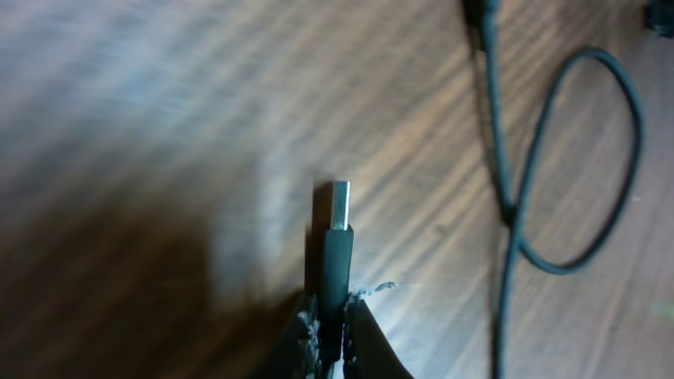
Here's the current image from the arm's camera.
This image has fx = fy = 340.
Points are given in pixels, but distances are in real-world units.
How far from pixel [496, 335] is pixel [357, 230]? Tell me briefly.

The estimated distance from pixel [496, 335] to pixel [357, 230] is 8.2 cm.

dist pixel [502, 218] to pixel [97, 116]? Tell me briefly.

The distance of pixel [502, 218] from pixel [97, 116] is about 13.8 cm.

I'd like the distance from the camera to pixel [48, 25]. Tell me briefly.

The z-distance from the camera to pixel [48, 25] is 7.0 cm.

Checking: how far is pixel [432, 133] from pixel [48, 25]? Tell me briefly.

The distance separating pixel [432, 133] and pixel [48, 25] is roughly 10.5 cm.

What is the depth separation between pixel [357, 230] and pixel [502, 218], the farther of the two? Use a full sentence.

Relative to the camera, pixel [502, 218] is deeper than pixel [357, 230] by 3.2 cm.

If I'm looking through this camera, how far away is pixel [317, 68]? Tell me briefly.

The camera sees pixel [317, 68] at a depth of 9.8 cm.

